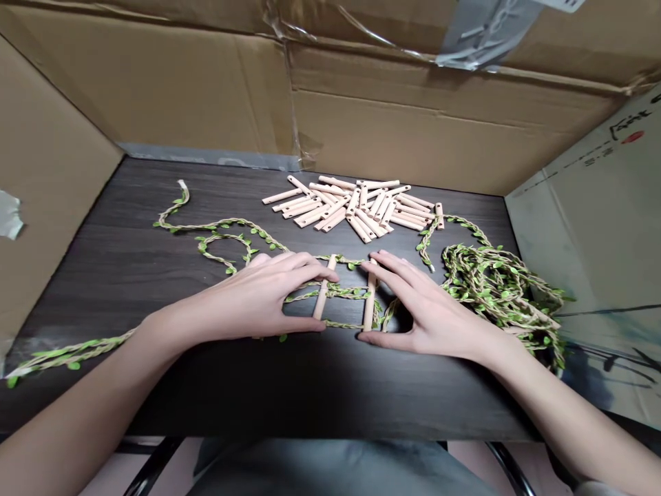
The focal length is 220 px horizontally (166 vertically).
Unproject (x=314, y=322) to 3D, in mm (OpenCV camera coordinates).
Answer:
(-16, 104, 232)

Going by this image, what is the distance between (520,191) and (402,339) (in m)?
0.351

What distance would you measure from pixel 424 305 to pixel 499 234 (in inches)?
9.01

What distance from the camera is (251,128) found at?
11.78 inches

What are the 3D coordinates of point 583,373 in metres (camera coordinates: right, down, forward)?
(0.271, 0.179, 0.210)

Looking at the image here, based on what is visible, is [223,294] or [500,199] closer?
[223,294]

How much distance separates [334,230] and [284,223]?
0.239 ft

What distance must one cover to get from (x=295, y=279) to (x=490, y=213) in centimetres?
34.7

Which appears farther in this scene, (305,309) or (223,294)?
(305,309)

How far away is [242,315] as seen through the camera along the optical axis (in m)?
0.187

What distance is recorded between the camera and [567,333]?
0.753ft

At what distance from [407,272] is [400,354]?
0.399 ft

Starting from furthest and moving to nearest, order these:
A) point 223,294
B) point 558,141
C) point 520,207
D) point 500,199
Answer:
point 500,199 → point 520,207 → point 558,141 → point 223,294

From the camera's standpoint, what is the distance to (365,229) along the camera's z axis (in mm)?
308

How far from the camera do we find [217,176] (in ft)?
1.168

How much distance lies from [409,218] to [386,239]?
0.057 meters

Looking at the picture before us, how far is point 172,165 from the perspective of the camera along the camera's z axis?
361 millimetres

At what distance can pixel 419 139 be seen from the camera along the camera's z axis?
28.3 cm

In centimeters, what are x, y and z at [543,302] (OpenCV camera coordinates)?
(27.3, 9.3, 25.6)

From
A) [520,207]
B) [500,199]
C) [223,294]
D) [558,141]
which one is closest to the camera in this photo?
[223,294]

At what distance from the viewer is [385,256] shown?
0.921ft

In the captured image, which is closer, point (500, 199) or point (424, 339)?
point (424, 339)

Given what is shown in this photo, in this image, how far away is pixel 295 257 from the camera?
253 mm
